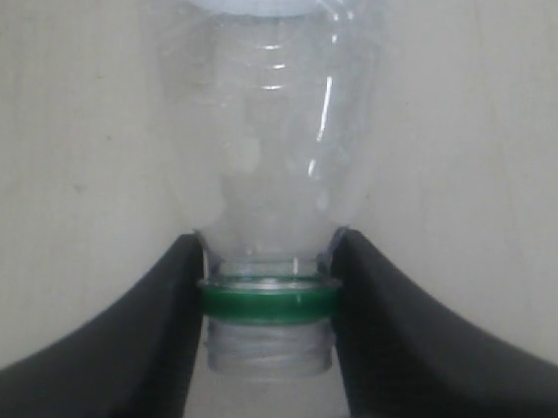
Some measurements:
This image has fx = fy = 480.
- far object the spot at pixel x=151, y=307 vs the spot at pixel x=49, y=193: The spot at pixel x=49, y=193
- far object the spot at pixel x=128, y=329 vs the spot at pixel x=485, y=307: The spot at pixel x=485, y=307
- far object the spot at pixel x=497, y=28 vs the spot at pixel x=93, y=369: The spot at pixel x=497, y=28
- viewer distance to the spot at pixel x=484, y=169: 14.5 cm
